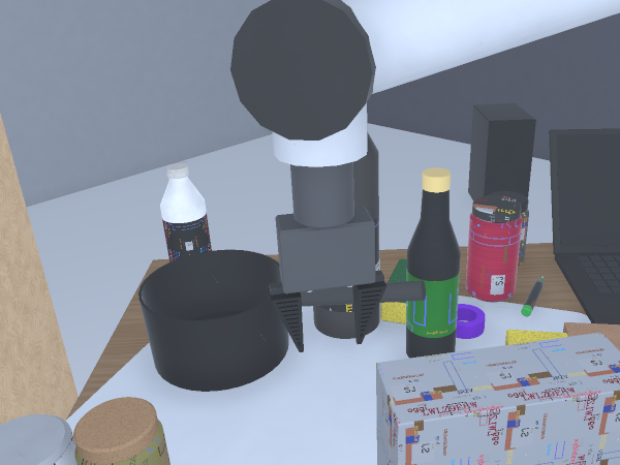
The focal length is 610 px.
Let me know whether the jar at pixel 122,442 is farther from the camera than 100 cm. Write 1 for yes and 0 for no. 0
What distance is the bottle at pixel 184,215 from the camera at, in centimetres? Depth: 86.3 cm.
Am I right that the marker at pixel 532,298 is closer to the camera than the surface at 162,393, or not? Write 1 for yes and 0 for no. 0
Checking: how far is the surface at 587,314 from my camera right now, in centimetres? 78.0 cm.
